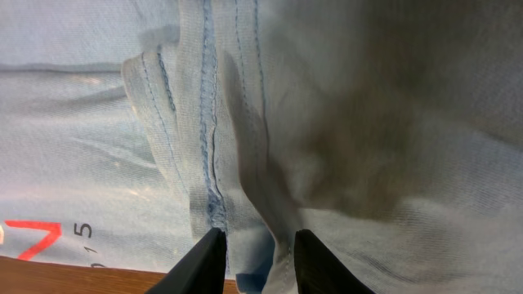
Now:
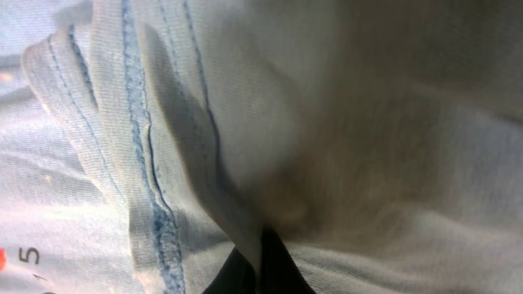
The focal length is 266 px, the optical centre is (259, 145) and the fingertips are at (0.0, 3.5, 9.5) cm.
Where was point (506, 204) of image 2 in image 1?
[493, 201]
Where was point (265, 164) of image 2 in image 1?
[301, 161]
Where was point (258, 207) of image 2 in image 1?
[292, 196]
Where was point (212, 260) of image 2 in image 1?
[250, 237]
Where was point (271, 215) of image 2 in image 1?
[302, 202]
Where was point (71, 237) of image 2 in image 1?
[122, 215]
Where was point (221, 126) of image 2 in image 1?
[272, 131]
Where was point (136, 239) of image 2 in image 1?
[194, 216]
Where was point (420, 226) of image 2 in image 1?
[423, 217]
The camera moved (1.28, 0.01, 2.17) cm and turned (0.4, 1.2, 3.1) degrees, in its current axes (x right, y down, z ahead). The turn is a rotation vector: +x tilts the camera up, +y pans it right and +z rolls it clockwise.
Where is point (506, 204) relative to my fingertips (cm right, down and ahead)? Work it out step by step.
Match in image 1: (493, 201)
Lens distortion: small
Corrected for the turn = (493, 201) rotated by (-0.4, -1.2, -3.1) degrees = (486, 190)
Parallax in x = 486 - 506 = -20 px
Pixels from centre = 486 - 259 = 227 px
Depth = (focal length × move right - pixels from centre × move ahead) / parallax = (266 × 1.28 - 227 × 2.17) / (-20) = (340.48 - 492.59) / (-20) = -152.11 / (-20) = 7.6 cm
Right of the camera = (x - centre x) × depth / focal length = (506 - 259) × 7.6 / 266 = 7.1 cm
Down from the camera = (y - centre y) × depth / focal length = (204 - 145) × 7.6 / 266 = 1.7 cm
From the fingertips = (right, down, depth) - fingertips = (7.1, 1.7, 7.6) - (0.0, 3.5, 9.5) = (7.1, -1.8, -1.9) cm
Is that point where the fingertips would close? no
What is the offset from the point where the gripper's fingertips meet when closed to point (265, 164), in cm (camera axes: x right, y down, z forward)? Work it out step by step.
Match in image 1: (301, 161)
Lens distortion: small
Corrected for the turn = (301, 161) rotated by (-0.4, -1.2, -3.1) degrees = (296, 161)
Parallax in x = 296 - 265 = 31 px
Pixels from centre = 296 - 259 = 37 px
Depth = (focal length × move right - pixels from centre × move ahead) / parallax = (266 × 1.28 - 37 × 2.17) / 31 = (340.48 - 80.29) / 31 = 260.19 / 31 = 8.4 cm
Right of the camera = (x - centre x) × depth / focal length = (265 - 259) × 8.4 / 266 = 0.2 cm
Down from the camera = (y - centre y) × depth / focal length = (164 - 145) × 8.4 / 266 = 0.6 cm
From the fingertips = (right, down, depth) - fingertips = (0.2, 0.6, 8.4) - (0.0, 3.5, 9.5) = (0.2, -2.9, -1.1) cm
Is that point where the fingertips would close? no
